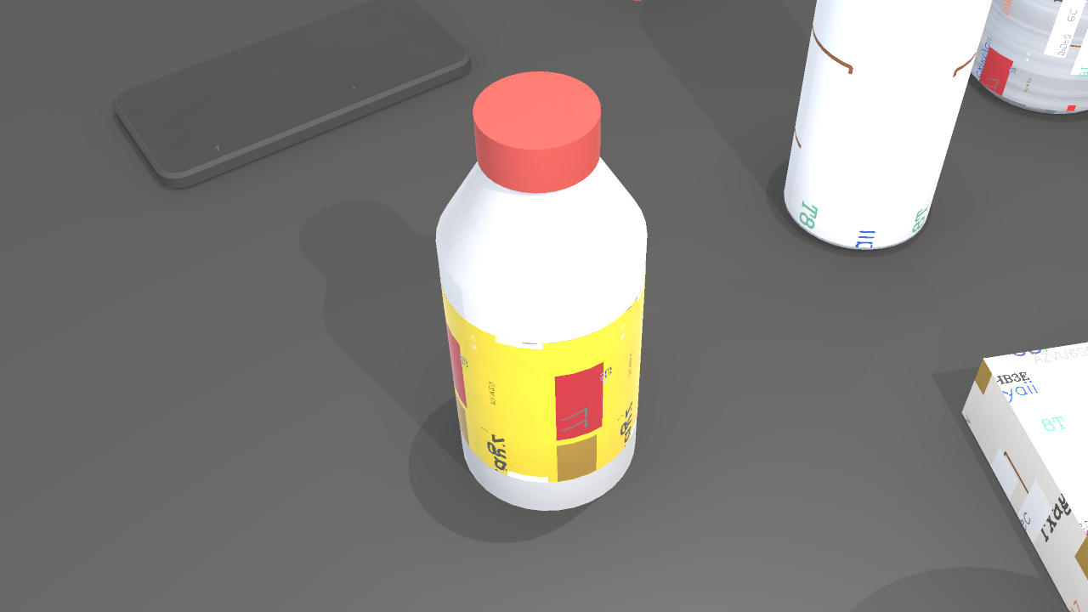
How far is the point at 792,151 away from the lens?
409 millimetres

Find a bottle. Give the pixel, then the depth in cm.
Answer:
(543, 297), 27.3 cm

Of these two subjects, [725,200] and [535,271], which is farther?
[725,200]

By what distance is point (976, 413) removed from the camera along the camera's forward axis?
1.147ft

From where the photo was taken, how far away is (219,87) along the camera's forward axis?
1.565 feet

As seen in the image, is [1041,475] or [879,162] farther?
[879,162]

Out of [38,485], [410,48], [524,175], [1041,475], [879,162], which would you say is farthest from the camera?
[410,48]

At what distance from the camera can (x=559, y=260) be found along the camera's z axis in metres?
0.271

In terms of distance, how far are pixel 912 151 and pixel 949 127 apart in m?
0.016

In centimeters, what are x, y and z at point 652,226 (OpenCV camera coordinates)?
(4.1, -3.0, 42.4)

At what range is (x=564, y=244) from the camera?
10.63 inches

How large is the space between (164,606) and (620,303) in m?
0.158

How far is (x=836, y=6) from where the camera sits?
1.151 ft

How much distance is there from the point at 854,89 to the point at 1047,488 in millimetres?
136

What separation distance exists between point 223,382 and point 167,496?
0.046 meters

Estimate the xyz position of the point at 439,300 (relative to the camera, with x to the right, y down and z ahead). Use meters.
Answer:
(-0.037, -0.002, 0.400)

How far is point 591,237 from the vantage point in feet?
0.894

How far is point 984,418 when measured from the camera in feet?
1.130
